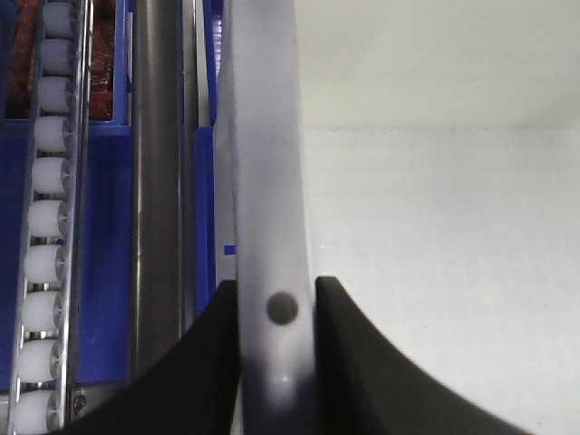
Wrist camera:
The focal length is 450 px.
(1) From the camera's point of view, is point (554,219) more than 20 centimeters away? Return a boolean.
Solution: True
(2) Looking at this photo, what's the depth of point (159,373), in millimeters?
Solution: 75 millimeters.
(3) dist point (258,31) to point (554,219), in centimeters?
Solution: 31.7 centimeters.
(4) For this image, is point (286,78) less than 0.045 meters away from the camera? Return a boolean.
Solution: False
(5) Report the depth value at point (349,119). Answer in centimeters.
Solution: 30.4 centimeters.
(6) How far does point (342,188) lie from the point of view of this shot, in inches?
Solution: 12.3 inches.
